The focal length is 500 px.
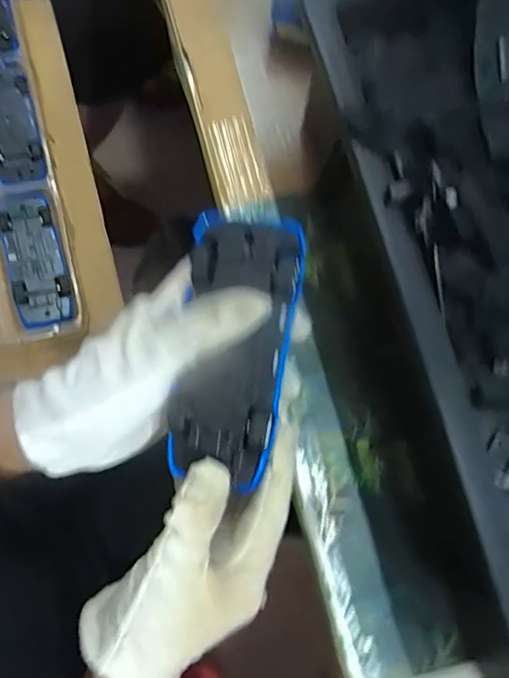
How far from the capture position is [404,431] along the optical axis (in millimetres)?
349

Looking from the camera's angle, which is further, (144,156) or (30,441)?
(144,156)

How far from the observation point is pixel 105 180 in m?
1.086

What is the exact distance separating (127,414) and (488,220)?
0.222 metres

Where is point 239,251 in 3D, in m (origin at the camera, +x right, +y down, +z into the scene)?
(-0.009, -0.041, 0.241)

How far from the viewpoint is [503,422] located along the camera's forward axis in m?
0.323

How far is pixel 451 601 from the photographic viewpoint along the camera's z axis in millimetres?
334

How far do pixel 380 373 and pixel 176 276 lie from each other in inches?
6.68

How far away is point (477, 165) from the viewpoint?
307mm

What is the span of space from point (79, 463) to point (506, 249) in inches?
10.01

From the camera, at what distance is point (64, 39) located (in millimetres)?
668

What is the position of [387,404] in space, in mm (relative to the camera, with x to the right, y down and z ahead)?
(86, 46, 353)

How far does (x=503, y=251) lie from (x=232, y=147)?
0.652 feet

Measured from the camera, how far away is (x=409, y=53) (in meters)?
0.322

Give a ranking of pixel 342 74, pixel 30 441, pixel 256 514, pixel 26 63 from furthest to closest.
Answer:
pixel 26 63 → pixel 342 74 → pixel 256 514 → pixel 30 441

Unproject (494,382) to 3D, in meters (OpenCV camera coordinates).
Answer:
(0.139, 0.027, 0.323)

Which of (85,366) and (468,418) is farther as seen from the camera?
(468,418)

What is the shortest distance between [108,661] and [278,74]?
0.422m

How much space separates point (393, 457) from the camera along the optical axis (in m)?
0.348

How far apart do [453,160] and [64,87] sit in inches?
18.59

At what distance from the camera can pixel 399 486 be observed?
0.345 metres

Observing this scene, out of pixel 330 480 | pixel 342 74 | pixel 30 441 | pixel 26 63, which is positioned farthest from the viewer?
pixel 26 63

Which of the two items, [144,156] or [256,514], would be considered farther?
[144,156]
